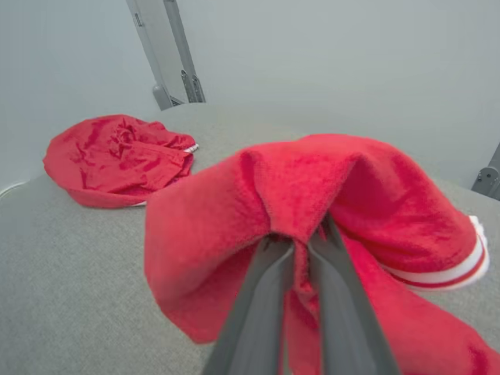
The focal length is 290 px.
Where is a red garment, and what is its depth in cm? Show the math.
Pixel: (116, 158)
Opposite edges: (47, 172), (189, 148)
Size in pixels = √((189 − 47)² + (172 − 148)²) = 144 px
True size ≈ 20.0 cm
Distance from the camera = focal length × true size ÷ size in pixels = 290 × 20.0 ÷ 144 = 40.3 cm
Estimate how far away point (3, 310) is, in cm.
28.7
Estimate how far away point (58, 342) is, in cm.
25.8
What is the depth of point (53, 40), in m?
0.69
